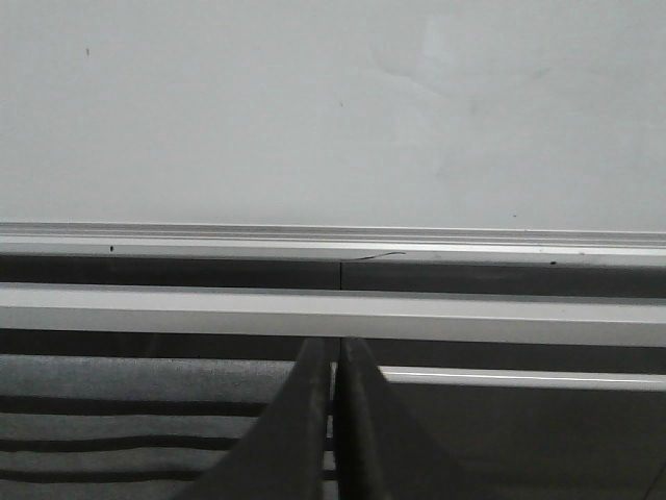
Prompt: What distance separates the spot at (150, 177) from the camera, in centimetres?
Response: 24.3 centimetres

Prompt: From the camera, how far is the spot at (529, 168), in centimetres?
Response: 23.2 centimetres

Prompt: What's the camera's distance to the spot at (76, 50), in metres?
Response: 0.210 metres

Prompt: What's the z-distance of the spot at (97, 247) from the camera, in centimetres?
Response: 25.6 centimetres

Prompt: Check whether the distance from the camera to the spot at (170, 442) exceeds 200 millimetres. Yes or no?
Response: Yes

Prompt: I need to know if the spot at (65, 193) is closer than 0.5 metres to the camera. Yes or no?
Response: Yes

